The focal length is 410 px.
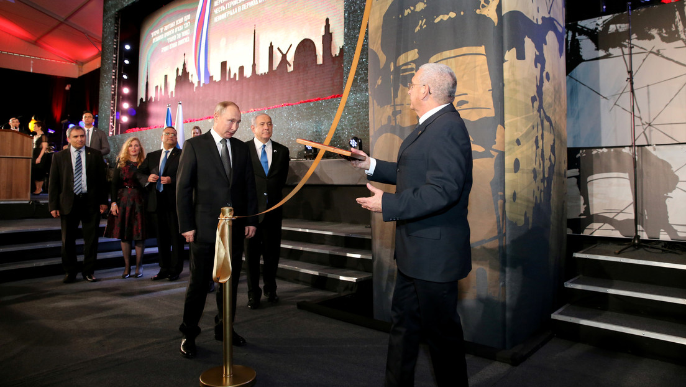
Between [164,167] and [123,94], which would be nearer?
[164,167]

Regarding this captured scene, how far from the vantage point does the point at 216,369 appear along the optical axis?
7.79ft

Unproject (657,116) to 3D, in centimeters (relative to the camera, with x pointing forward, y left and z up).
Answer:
(383, -297, 72)

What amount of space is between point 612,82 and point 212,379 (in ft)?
14.4

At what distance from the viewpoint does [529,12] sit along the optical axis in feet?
9.00

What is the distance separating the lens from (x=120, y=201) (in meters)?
4.91

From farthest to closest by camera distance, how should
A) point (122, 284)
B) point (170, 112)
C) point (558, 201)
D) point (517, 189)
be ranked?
point (170, 112), point (122, 284), point (558, 201), point (517, 189)

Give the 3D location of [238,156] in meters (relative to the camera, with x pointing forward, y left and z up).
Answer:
(2.84, 0.73, 0.26)

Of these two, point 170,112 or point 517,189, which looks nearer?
point 517,189

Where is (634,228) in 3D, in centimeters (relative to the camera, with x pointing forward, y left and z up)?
(376, -271, -33)

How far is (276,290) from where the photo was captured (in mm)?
4488

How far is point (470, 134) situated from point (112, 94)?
35.9 feet

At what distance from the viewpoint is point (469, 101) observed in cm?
270

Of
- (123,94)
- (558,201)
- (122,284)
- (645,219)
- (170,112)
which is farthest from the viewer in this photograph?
(123,94)

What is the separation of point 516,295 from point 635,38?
10.1 feet

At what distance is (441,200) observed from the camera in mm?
1589

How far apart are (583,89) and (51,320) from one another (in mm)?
5415

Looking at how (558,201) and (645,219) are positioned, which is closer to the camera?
(558,201)

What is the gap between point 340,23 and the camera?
20.5 feet

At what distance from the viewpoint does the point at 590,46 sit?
418 centimetres

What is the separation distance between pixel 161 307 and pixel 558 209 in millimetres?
3543

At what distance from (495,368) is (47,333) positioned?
3.24m

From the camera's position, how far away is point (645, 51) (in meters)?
3.92
